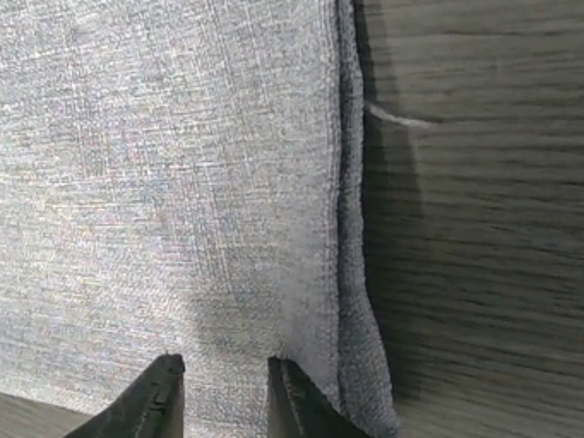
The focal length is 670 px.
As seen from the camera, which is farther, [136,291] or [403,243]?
[136,291]

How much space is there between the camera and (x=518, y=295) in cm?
11.5

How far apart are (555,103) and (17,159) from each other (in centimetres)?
13.1

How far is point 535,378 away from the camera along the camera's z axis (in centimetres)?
11.8

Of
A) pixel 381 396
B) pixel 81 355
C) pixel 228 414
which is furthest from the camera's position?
pixel 81 355

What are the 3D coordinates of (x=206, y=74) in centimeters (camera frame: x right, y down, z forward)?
(-1.7, -2.8, 13.1)

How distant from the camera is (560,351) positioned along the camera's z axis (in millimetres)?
114

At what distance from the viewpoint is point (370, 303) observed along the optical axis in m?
0.132

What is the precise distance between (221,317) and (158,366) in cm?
2.5

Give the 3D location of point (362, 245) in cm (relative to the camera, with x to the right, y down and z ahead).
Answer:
(1.3, 0.5, 12.8)

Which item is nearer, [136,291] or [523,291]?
[523,291]

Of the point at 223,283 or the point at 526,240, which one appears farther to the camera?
the point at 223,283

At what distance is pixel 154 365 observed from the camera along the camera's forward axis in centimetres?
13.2

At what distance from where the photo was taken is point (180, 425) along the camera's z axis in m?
0.137

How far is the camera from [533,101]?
10.4 centimetres

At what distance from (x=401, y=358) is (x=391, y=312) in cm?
1.0

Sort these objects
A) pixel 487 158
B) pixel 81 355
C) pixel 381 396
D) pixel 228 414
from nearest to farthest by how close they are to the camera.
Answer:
1. pixel 487 158
2. pixel 381 396
3. pixel 228 414
4. pixel 81 355

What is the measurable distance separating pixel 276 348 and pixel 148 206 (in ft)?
0.142

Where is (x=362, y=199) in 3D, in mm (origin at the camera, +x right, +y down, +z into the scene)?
(13, -3, 125)

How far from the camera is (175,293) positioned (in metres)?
0.157

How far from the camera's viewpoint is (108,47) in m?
0.143

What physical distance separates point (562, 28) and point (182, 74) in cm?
6.9

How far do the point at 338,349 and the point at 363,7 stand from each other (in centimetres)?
6.4
